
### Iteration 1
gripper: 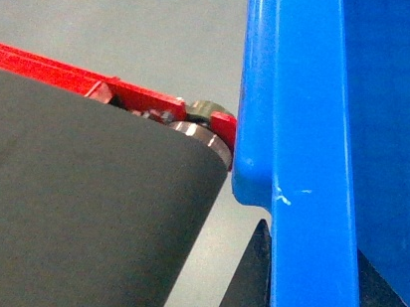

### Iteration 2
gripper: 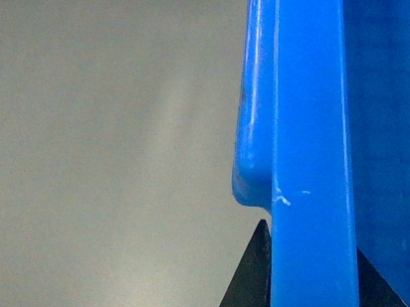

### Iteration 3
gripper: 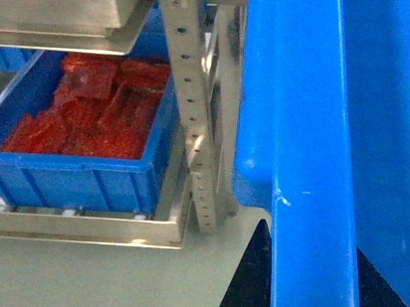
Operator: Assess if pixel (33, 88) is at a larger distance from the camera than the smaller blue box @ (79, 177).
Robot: yep
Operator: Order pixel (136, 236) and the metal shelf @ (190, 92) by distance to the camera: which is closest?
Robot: the metal shelf @ (190, 92)
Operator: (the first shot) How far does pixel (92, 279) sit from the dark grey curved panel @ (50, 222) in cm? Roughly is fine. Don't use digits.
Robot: seven centimetres
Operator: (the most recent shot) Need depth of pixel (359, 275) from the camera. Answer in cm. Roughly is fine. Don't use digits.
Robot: seven centimetres
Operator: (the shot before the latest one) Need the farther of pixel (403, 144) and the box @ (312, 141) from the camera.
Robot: pixel (403, 144)
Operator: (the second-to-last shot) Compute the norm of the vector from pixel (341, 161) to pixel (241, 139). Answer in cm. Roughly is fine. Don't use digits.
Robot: two centimetres
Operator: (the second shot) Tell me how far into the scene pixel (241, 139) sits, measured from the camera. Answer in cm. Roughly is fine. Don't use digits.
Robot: eight centimetres
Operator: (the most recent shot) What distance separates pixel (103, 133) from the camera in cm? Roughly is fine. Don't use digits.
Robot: ninety-six centimetres
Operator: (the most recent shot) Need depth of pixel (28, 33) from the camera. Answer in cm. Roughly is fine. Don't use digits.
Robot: forty-six centimetres
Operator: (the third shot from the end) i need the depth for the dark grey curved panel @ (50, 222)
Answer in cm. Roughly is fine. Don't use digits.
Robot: thirty-eight centimetres
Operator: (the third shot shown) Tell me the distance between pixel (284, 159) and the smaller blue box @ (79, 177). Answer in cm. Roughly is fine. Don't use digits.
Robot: eighty centimetres
